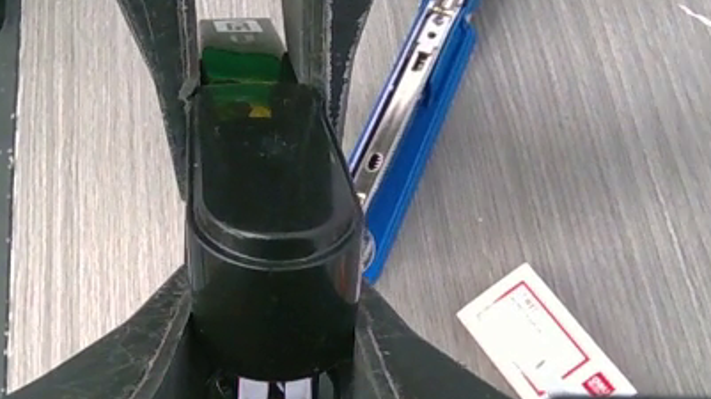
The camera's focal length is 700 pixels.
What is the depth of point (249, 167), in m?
0.113
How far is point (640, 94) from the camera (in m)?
0.328
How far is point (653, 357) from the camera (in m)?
0.293
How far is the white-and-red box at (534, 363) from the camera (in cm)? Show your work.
Real span: about 3.8 cm
Edges: (510, 384), (579, 325)
Apparent span = sqrt((579 - 510)^2 + (384 - 325)^2) = 91 px
Distance = focal length * real span / apparent span = 700 * 3.8 / 91 = 29.2 cm
